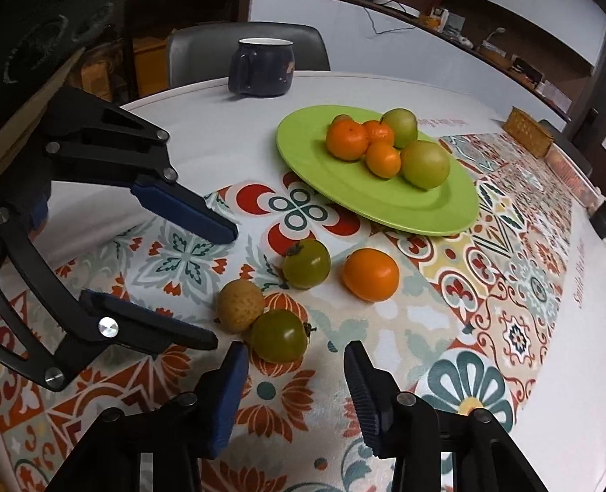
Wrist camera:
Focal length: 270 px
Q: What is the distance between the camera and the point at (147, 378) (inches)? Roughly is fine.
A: Depth: 5 in.
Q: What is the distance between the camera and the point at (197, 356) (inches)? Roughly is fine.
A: Depth: 5 in.
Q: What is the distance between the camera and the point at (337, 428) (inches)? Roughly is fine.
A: Depth: 5 in.
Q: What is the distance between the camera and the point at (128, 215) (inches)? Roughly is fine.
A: Depth: 7 in.
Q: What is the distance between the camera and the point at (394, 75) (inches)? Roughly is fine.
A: Depth: 49 in.
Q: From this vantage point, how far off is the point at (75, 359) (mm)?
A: 61 mm from the camera.
